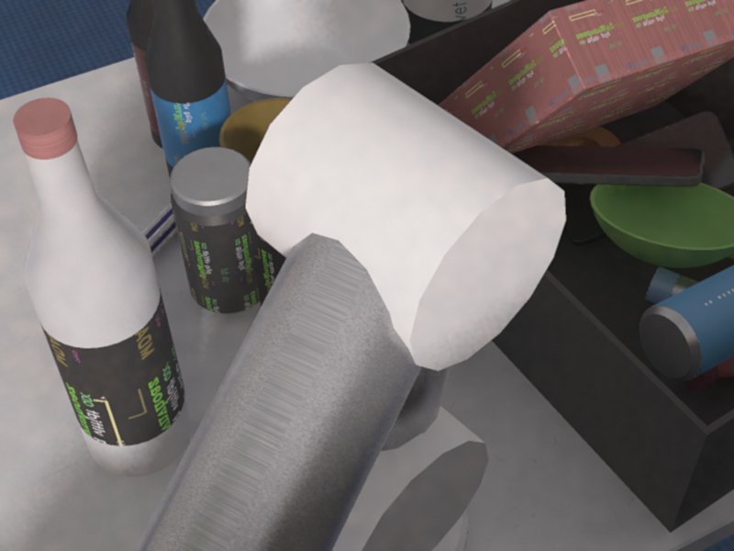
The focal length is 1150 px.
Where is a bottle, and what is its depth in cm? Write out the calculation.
Location: (100, 305)
Edges: (34, 306), (153, 266)
Size in pixels = sqrt((153 - 34)^2 + (306 - 266)^2) = 126 px
Physical size: about 7.3 cm
Depth = focal length * physical size / size in pixels = 1150 * 7.3 / 126 = 66.6 cm
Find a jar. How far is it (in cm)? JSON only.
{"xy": [215, 229], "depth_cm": 81.9}
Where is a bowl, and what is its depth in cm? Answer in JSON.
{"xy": [301, 39], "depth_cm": 111.1}
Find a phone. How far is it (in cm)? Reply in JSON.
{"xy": [616, 164], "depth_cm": 86.5}
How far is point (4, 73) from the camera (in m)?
2.12
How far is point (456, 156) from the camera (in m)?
0.52
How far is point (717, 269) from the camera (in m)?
0.91
